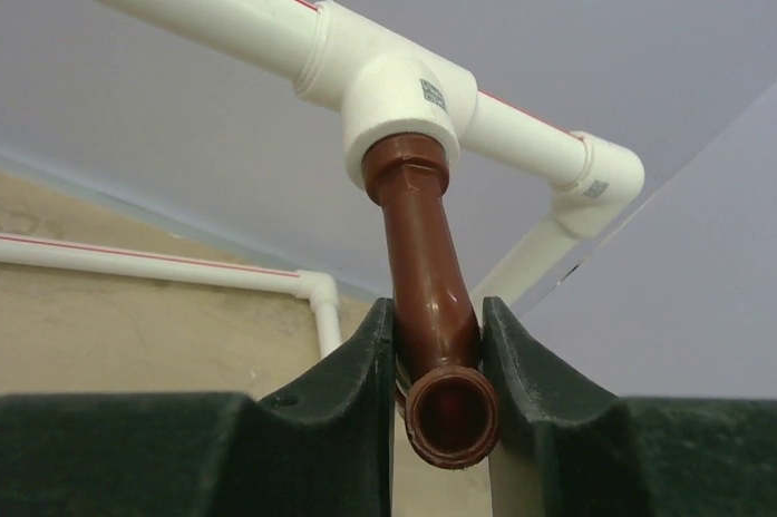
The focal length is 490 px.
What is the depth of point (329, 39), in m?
0.15
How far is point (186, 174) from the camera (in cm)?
51.6
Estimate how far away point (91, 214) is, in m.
0.49
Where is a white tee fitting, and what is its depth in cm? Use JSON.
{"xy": [399, 90], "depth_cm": 15.4}
